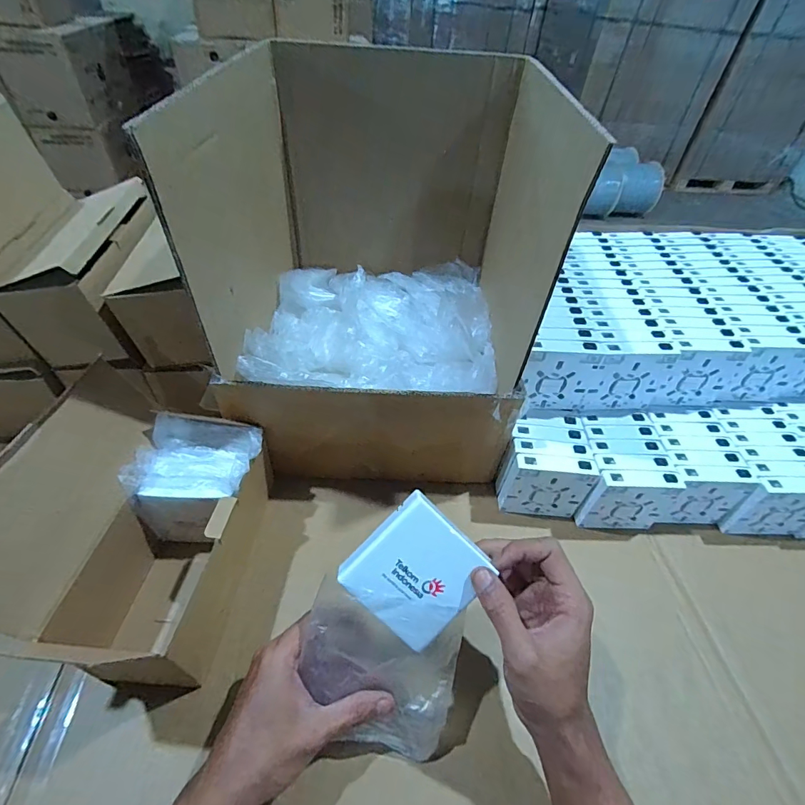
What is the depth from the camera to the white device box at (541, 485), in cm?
47.1
